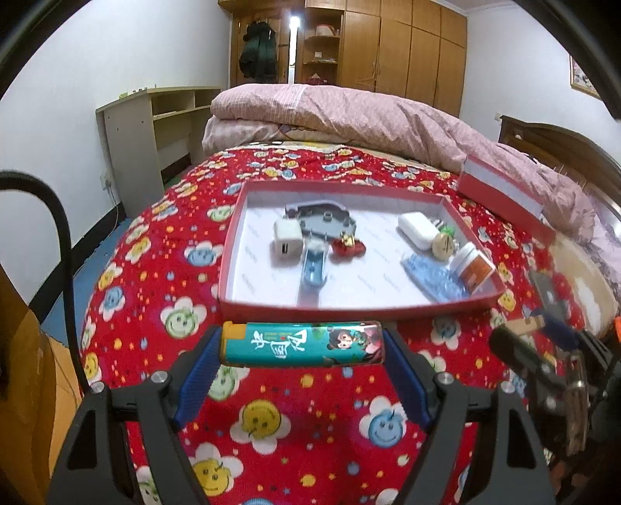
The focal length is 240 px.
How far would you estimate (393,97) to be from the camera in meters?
0.695

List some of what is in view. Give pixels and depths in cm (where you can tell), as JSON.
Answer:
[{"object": "red tray", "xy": [349, 307]}, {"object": "teal lighter", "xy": [303, 344], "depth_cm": 10.6}, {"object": "bed", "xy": [311, 420], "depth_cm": 13.5}]

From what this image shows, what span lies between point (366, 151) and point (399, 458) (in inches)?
29.15

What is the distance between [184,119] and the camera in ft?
5.032

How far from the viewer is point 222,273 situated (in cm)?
17.3

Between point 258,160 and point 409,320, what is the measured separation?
1.413 feet

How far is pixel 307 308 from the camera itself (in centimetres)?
15.8

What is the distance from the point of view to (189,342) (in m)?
0.164

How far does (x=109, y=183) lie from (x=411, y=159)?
1.543 metres

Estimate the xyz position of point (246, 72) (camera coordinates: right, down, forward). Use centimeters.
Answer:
(-67.0, -240.0, 218.5)

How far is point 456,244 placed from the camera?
10.12 inches

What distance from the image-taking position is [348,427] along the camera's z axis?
13.1 cm

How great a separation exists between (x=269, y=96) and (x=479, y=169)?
0.670 metres

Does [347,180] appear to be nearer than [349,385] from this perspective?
No

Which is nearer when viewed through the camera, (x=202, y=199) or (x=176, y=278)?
(x=176, y=278)

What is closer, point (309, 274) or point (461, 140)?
point (309, 274)

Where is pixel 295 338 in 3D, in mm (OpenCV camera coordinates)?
(-2, 34, 107)

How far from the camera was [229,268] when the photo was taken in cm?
19.4
